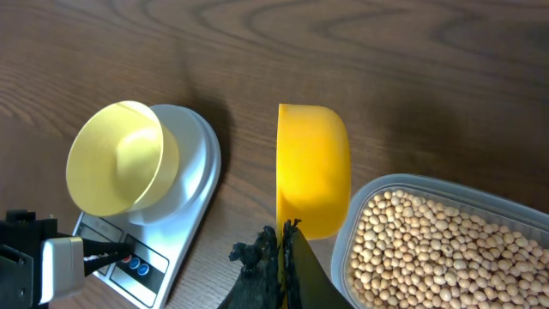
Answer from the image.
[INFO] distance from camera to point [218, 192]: 12.7 in.
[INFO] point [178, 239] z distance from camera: 11.7 in.
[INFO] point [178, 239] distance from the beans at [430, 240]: 9.4 in.
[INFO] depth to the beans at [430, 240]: 8.3 in.
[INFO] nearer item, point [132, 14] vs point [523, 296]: Point [523, 296].
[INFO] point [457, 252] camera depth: 7.9 in.
